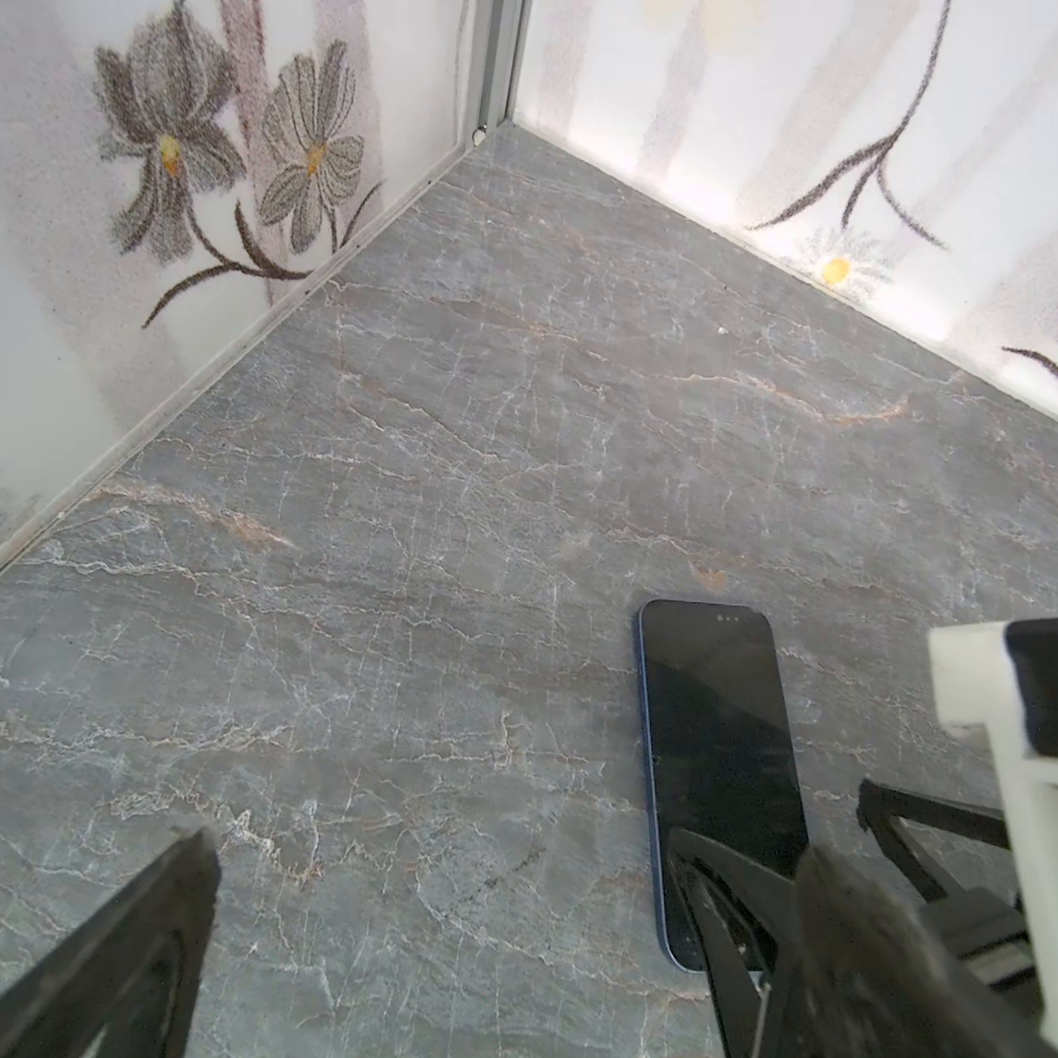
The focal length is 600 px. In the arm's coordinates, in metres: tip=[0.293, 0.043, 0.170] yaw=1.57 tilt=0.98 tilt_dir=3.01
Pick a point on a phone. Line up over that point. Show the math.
Phone: at (715, 741)
Going straight down, the gripper lands at: (417, 880)
Offset right in the picture ≈ 0.133 m
Offset up in the picture ≈ 0.052 m
Picture right, in the arm's axes = (cos(yaw), sin(yaw)) = (cos(1.57), sin(1.57)) = (0.001, 1.000)
Picture up, in the arm's axes = (-sin(yaw), cos(yaw)) = (-1.000, 0.001)
Move = offset right · picture right + offset up · picture up = 0.133 · (0.001, 1.000) + 0.052 · (-1.000, 0.001) = (-0.052, 0.133) m
New position = tip + move = (0.293, 0.043) + (-0.052, 0.133) = (0.241, 0.176) m
Distance to move = √((-0.052)² + 0.133²) = 0.143 m
Already lined up (within 0.02 m)? 0.143 ≥ 0.02, so no
